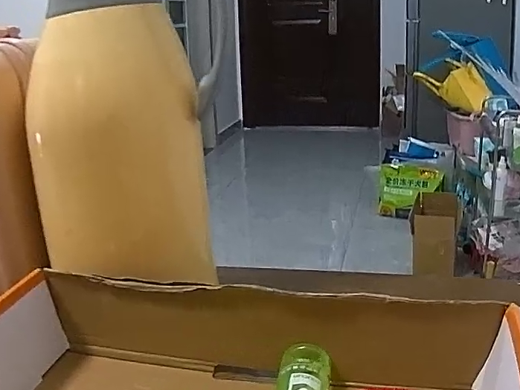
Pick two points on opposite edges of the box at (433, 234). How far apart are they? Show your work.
True span ≈ 17.0 cm
Endpoints: (411, 234), (457, 234)
Apparent span = 457 - 411 = 46 px
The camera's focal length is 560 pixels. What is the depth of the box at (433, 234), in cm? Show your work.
Depth = focal length * true span / apparent span = 560 * 17.0 / 46 = 207.0 cm
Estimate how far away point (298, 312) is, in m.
0.341
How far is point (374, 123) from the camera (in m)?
4.341
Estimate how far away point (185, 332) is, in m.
0.362
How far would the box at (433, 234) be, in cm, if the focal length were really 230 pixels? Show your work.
Depth = focal length * true span / apparent span = 230 * 17.0 / 46 = 85.0 cm
